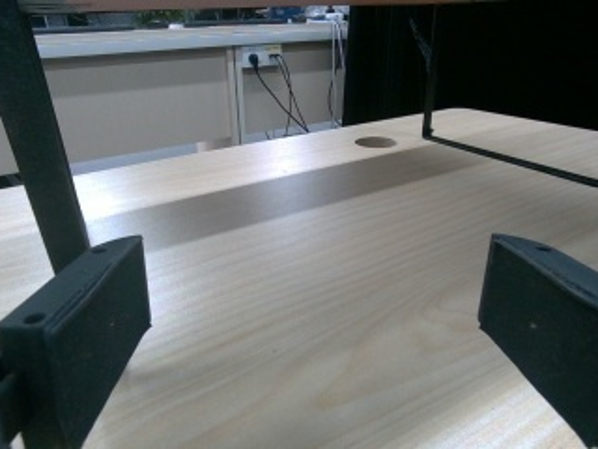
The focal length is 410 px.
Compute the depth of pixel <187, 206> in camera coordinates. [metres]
About 0.426 m
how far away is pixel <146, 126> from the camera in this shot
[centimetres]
About 121.3 cm
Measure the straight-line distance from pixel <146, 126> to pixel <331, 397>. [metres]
About 1.179 m
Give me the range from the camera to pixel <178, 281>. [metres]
About 0.301 m
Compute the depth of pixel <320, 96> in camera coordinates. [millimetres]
About 1492 mm
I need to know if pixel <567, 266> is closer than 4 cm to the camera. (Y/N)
N
